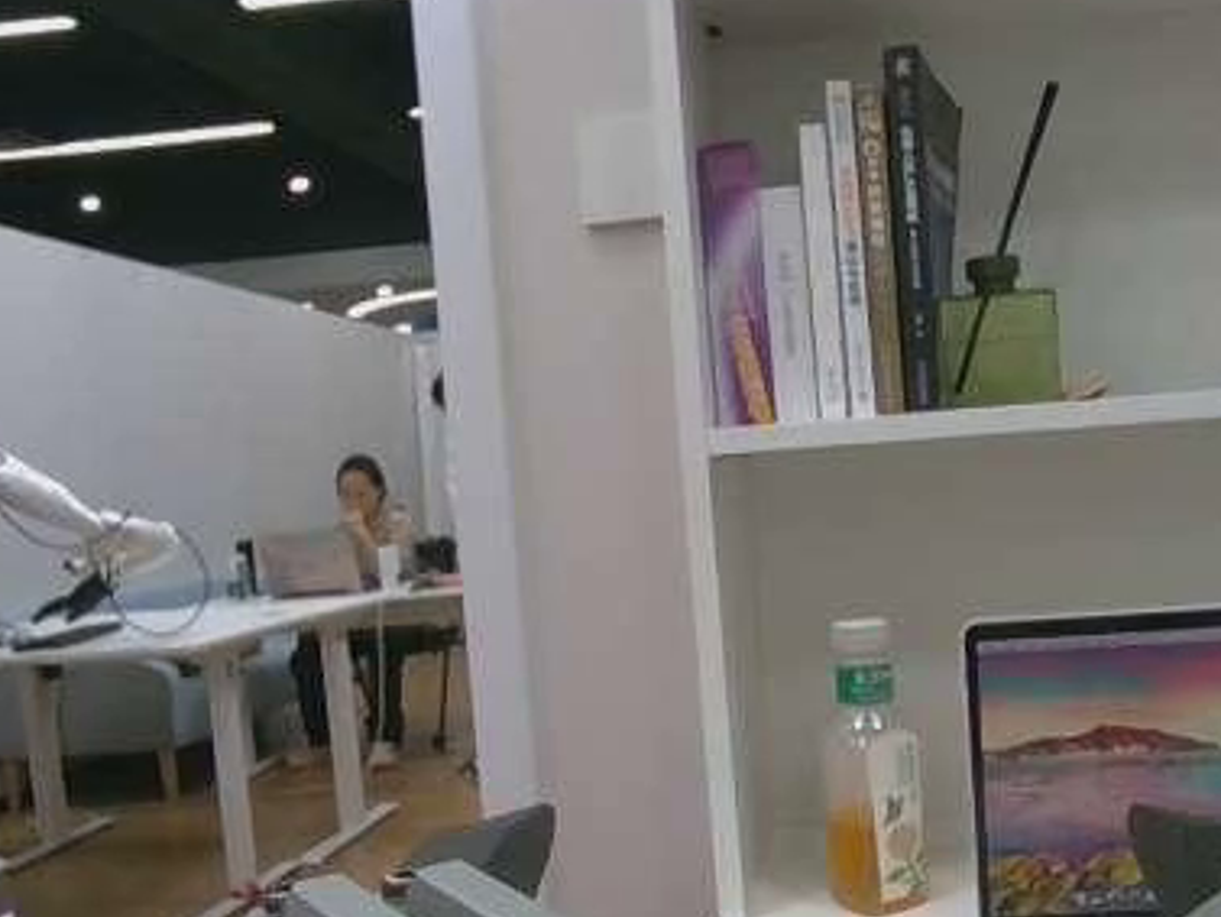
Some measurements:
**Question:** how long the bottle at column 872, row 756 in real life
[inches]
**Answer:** 8.1 inches

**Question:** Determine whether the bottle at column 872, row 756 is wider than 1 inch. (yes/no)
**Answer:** Yes

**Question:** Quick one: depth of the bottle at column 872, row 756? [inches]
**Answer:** 34.5 inches

